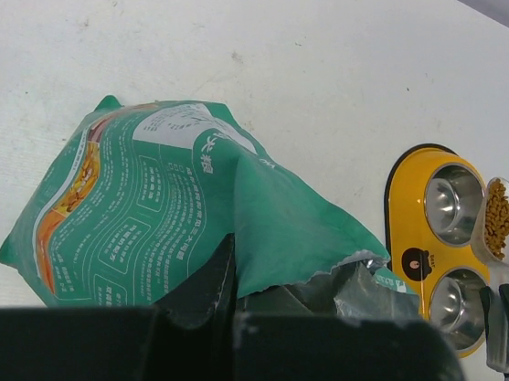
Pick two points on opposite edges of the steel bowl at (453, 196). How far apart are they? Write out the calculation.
Real span ≈ 12.8 cm
Edges: (440, 238), (463, 165)
Apparent span = √((463 - 440)² + (238 - 165)²) = 77 px
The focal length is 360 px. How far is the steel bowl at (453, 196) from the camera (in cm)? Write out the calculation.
Depth = focal length · real span / apparent span = 360 · 12.8 / 77 = 59.8 cm
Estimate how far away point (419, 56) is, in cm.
62.5
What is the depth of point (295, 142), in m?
0.533
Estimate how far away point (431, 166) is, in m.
0.574
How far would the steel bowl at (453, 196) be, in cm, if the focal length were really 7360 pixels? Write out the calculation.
Depth = focal length · real span / apparent span = 7360 · 12.8 / 77 = 1223.5 cm
